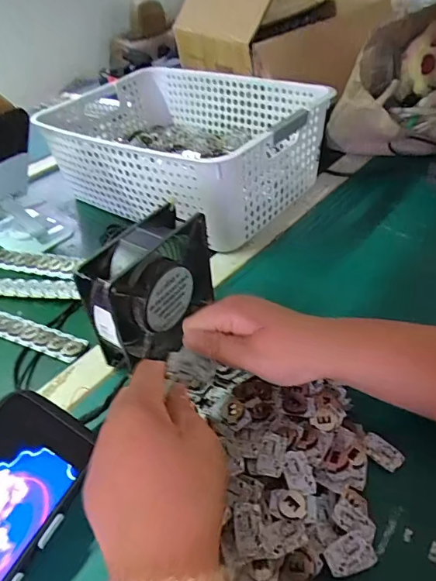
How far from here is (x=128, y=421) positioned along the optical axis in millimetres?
233

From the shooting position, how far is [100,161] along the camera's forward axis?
55.4 cm

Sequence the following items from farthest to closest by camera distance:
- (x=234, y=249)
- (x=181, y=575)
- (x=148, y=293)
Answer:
(x=234, y=249) > (x=148, y=293) > (x=181, y=575)

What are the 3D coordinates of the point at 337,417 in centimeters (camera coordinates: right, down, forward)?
(9.0, 9.6, 32.8)

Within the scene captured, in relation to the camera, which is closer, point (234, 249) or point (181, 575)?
point (181, 575)

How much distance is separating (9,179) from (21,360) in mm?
297

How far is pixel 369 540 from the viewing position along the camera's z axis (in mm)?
281

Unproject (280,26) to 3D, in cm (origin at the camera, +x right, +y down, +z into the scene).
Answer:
(12.6, -53.4, 87.9)

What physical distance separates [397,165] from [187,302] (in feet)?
1.441

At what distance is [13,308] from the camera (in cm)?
49.3

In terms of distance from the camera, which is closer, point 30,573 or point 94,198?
point 30,573

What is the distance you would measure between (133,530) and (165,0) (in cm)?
259.6

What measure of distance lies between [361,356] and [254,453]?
0.328 feet

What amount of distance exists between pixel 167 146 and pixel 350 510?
1.844 ft

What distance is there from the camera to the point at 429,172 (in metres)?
0.600

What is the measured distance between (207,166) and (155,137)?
0.321 metres

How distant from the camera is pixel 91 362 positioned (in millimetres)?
417

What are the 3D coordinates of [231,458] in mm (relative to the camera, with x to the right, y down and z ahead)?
(9, 114, 297)

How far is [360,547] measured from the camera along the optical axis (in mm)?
277

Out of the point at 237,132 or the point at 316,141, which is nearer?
the point at 316,141

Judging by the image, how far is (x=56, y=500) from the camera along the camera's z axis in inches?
11.54

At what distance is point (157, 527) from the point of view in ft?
0.664

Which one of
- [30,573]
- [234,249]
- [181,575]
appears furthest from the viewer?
[234,249]
